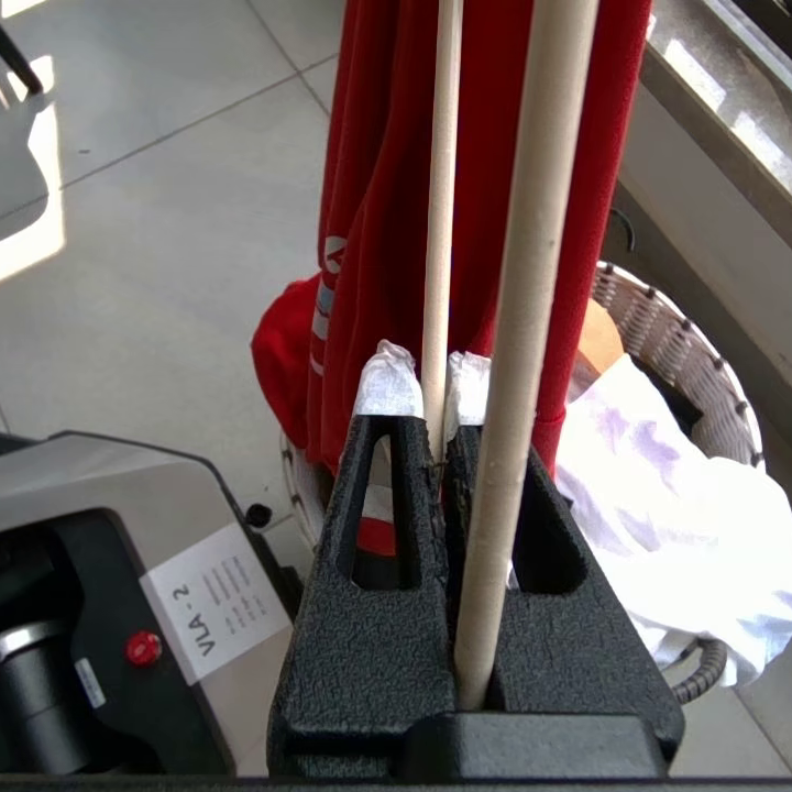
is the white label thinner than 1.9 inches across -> no
